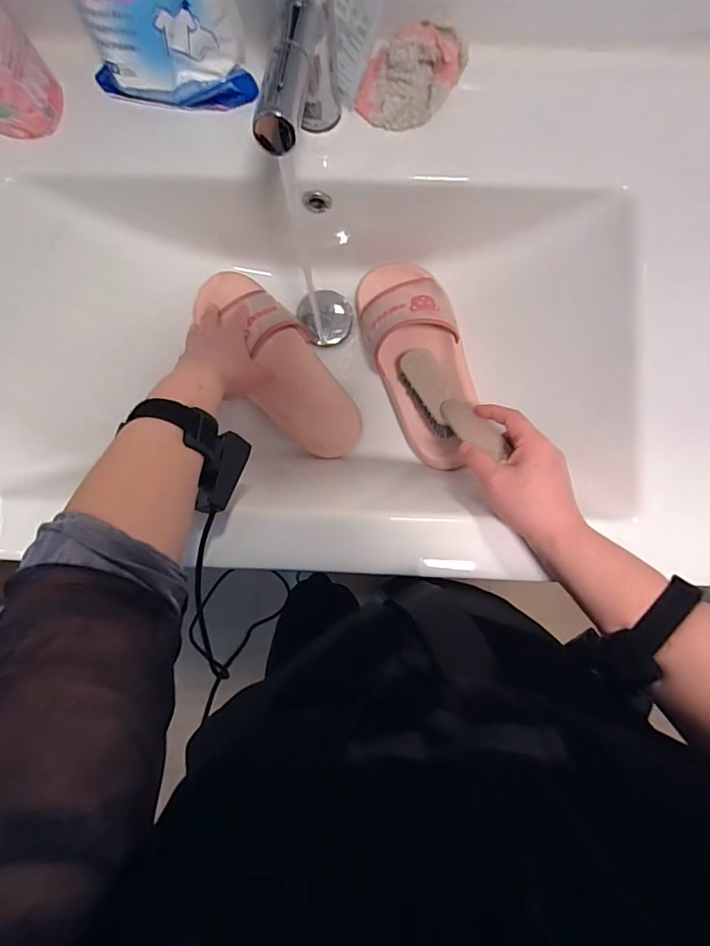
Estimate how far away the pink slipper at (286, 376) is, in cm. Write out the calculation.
Opposite edges: (212, 277), (343, 457)
True size parallel to the image plane: about 26.4 cm
Apparent size = sqrt((343 - 212)^2 + (457 - 277)^2) = 223 px
Focal length: about 490 px
Distance from the camera = focal length * true size / apparent size = 490 * 26.4 / 223 = 58.0 cm
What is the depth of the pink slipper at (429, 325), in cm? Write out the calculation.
Opposite edges: (391, 265), (447, 471)
True size parallel to the image plane: about 24.5 cm
Apparent size = sqrt((447 - 391)^2 + (471 - 265)^2) = 213 px
Distance from the camera = focal length * true size / apparent size = 490 * 24.5 / 213 = 56.4 cm
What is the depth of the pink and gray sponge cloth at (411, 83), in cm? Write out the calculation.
Opposite edges: (436, 23), (383, 129)
True size parallel to the image plane: about 10.9 cm
Apparent size = sqrt((436 - 383)^2 + (129 - 23)^2) = 119 px
Distance from the camera = focal length * true size / apparent size = 490 * 10.9 / 119 = 44.9 cm
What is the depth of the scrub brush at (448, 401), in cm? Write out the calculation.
Opposite edges: (402, 355), (501, 461)
True size parallel to the image plane: about 14.8 cm
Apparent size = sqrt((501 - 402)^2 + (461 - 355)^2) = 145 px
Distance from the camera = focal length * true size / apparent size = 490 * 14.8 / 145 = 50.0 cm
